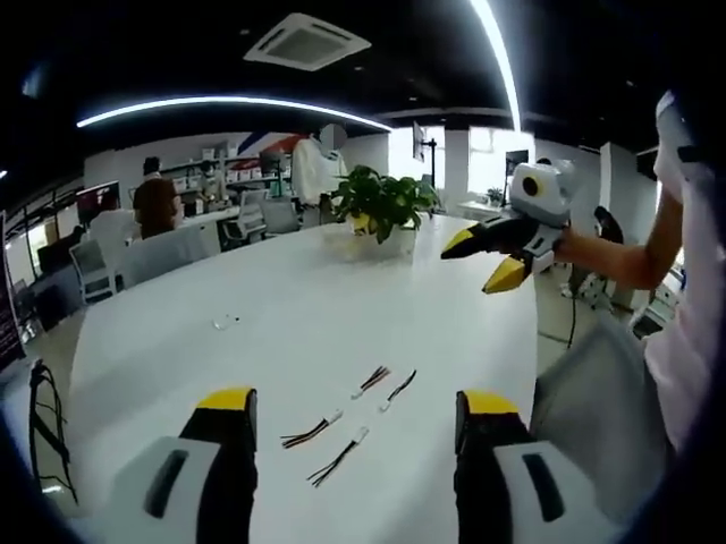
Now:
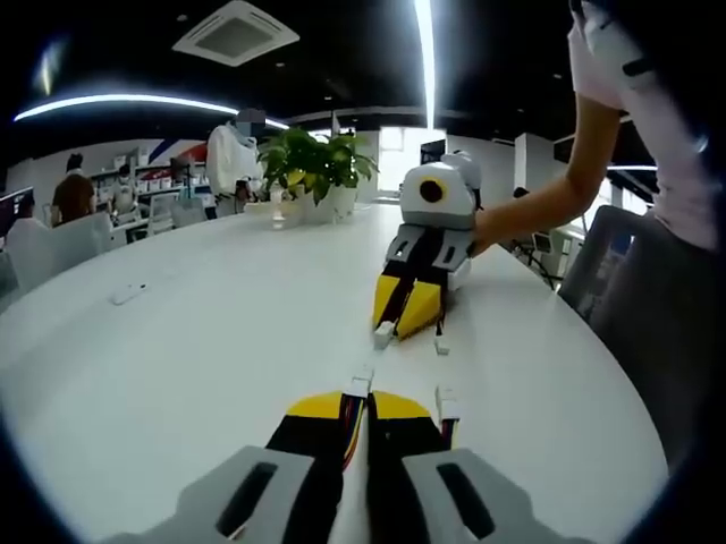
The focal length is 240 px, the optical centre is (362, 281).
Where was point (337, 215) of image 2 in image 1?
[399, 252]
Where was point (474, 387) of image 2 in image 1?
[387, 430]
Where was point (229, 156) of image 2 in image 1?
[314, 169]
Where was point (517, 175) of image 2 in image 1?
[603, 189]
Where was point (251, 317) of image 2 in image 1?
[303, 358]
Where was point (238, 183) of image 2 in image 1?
[322, 195]
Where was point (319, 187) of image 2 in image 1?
[382, 229]
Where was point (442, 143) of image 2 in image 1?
[525, 153]
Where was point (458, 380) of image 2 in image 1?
[382, 423]
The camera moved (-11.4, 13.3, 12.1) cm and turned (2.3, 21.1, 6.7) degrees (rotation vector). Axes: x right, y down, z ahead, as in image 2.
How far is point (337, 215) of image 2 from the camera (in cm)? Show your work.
Same point in image 1: (399, 252)
Lens distortion: small
Without the rotation = (399, 252) rotated by (-2.3, -21.1, -6.7) degrees = (307, 263)
Shift in y = 263 − 215 = 48 px
Pixels from centre = 263 − 281 = -18 px
Depth = (focal length × move down − pixels from centre × move ahead) ÷ shift = (240 × 13.3 − (-18) × 12.1) ÷ 48 = (3192 − (-217.8)) ÷ 48 = 3409.8 ÷ 48 = 71.0 cm
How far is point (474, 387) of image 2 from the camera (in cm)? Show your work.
Same point in image 1: (387, 430)
Lens distortion: too large to triangulate
Depth ≈ 13.3 cm
